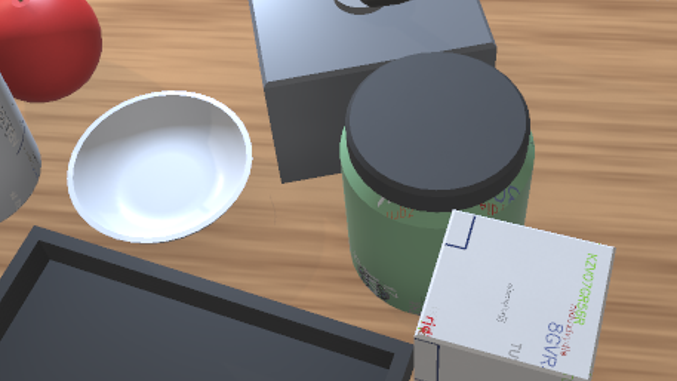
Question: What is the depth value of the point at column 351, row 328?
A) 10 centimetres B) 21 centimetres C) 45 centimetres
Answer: C) 45 centimetres

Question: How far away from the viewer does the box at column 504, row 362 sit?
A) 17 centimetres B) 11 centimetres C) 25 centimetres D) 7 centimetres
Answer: C) 25 centimetres

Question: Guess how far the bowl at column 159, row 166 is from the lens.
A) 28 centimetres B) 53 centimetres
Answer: B) 53 centimetres

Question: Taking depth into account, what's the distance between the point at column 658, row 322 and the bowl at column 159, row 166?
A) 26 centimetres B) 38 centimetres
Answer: A) 26 centimetres

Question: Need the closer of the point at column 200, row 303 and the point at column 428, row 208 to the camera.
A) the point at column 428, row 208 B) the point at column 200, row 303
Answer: A) the point at column 428, row 208

